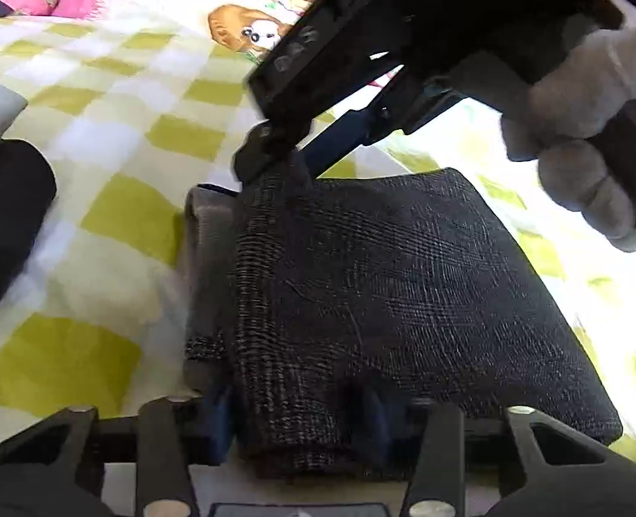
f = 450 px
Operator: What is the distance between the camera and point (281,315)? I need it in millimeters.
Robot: Its depth is about 153 millimeters.
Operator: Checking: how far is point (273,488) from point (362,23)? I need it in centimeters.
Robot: ~15.9 centimeters
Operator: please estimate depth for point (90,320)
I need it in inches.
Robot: 6.9 inches or so.
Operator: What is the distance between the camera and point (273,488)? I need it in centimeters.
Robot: Its depth is about 13.5 centimeters.
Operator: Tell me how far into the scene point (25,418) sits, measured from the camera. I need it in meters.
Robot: About 0.129 meters.
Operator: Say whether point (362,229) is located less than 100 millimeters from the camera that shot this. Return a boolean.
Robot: False
